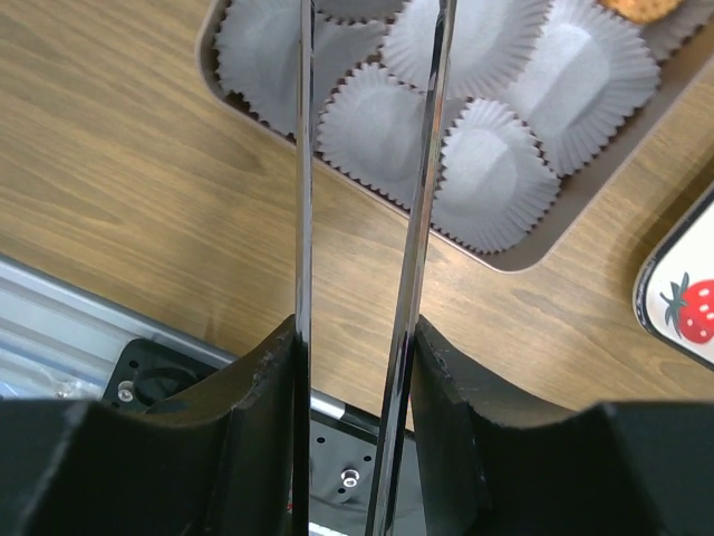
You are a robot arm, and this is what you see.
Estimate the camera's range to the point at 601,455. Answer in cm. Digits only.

3.5

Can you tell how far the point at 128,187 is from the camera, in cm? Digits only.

24.7

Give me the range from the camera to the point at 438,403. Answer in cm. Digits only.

9.0

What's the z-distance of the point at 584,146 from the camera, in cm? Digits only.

22.4

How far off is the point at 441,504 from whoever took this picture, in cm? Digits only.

9.0

